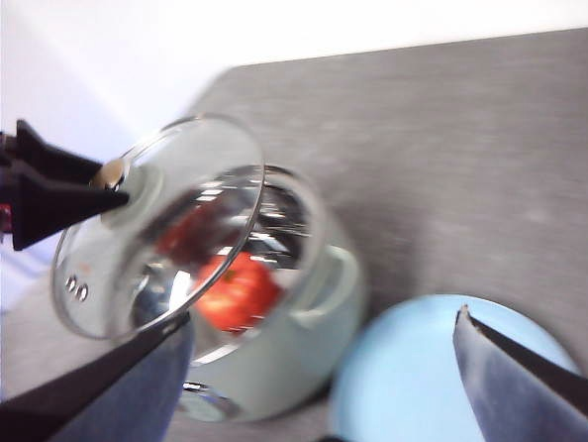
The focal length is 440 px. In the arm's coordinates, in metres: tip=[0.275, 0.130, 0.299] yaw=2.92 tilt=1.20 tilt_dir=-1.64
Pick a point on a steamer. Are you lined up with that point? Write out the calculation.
Steamer: pixel (287, 343)
Where the gripper would land if lowered vertically: below the image
Error right in the image: about -0.100 m
Error up in the image: about 0.126 m
Image right, in the arm's axes = (cos(yaw), sin(yaw)) = (cos(2.92), sin(2.92)) = (-0.976, 0.220)
Image up, in the arm's axes = (-sin(yaw), cos(yaw)) = (-0.220, -0.976)
Move = error right * image right + error up * image up = -0.100 * (-0.976, 0.220) + 0.126 * (-0.220, -0.976) = (0.070, -0.145) m
Target = tip + move = (0.275, 0.130) + (0.070, -0.145) = (0.345, -0.015) m
Distance to move = sqrt(0.070^2 + (-0.145)^2) = 0.161 m
Lined up (within 0.02 m)? 0.161 >= 0.02, so no
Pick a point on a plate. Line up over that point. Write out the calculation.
Plate: pixel (416, 395)
Where the gripper would land if lowered vertically: below the image
Error right in the image: about -0.014 m
Error up in the image: about 0.111 m
Image right, in the arm's axes = (cos(yaw), sin(yaw)) = (cos(2.92), sin(2.92)) = (-0.976, 0.220)
Image up, in the arm's axes = (-sin(yaw), cos(yaw)) = (-0.220, -0.976)
Move = error right * image right + error up * image up = -0.014 * (-0.976, 0.220) + 0.111 * (-0.220, -0.976) = (-0.011, -0.111) m
Target = tip + move = (0.275, 0.130) + (-0.011, -0.111) = (0.264, 0.019) m
Distance to move = sqrt((-0.011)^2 + (-0.111)^2) = 0.112 m
Lined up already (within 0.02 m)? 0.112 >= 0.02, so no
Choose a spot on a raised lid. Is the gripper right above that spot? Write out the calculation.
Raised lid: pixel (163, 224)
Where the gripper would land if lowered vertically: below the image
Error right in the image: about -0.226 m
Error up in the image: about 0.261 m
Image right, in the arm's axes = (cos(yaw), sin(yaw)) = (cos(2.92), sin(2.92)) = (-0.976, 0.220)
Image up, in the arm's axes = (-sin(yaw), cos(yaw)) = (-0.220, -0.976)
Move = error right * image right + error up * image up = -0.226 * (-0.976, 0.220) + 0.261 * (-0.220, -0.976) = (0.163, -0.304) m
Target = tip + move = (0.275, 0.130) + (0.163, -0.304) = (0.438, -0.174) m
Distance to move = sqrt(0.163^2 + (-0.304)^2) = 0.345 m
Lined up (within 0.02 m)? 0.345 >= 0.02, so no
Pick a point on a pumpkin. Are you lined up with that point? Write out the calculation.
Pumpkin: pixel (236, 291)
Where the gripper would land if lowered vertically: below the image
Error right in the image: about -0.157 m
Error up in the image: about 0.192 m
Image right, in the arm's axes = (cos(yaw), sin(yaw)) = (cos(2.92), sin(2.92)) = (-0.976, 0.220)
Image up, in the arm's axes = (-sin(yaw), cos(yaw)) = (-0.220, -0.976)
Move = error right * image right + error up * image up = -0.157 * (-0.976, 0.220) + 0.192 * (-0.220, -0.976) = (0.111, -0.222) m
Target = tip + move = (0.275, 0.130) + (0.111, -0.222) = (0.386, -0.092) m
Distance to move = sqrt(0.111^2 + (-0.222)^2) = 0.248 m
Lined up (within 0.02 m)? 0.248 >= 0.02, so no
